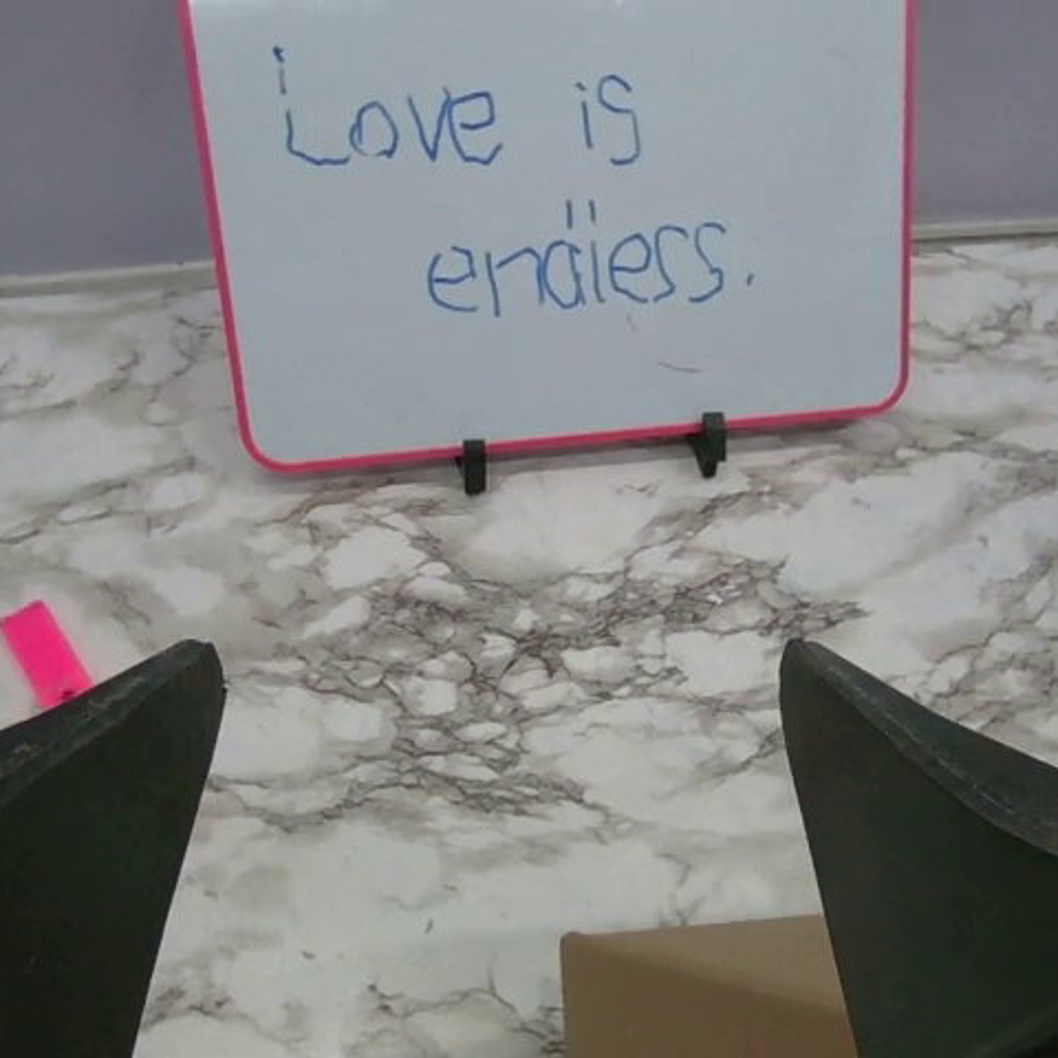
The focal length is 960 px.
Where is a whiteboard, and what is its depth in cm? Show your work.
Location: (565, 199)
Endpoints: (214, 234), (907, 234)
Span in the image = 907 − 214 = 693 px
Real span ≈ 41.4 cm
Distance from the camera = focal length × real span / span in the image = 960 × 41.4 / 693 = 57.4 cm
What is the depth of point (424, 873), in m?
0.46
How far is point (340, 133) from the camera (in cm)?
52.3
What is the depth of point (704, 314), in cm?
58.3
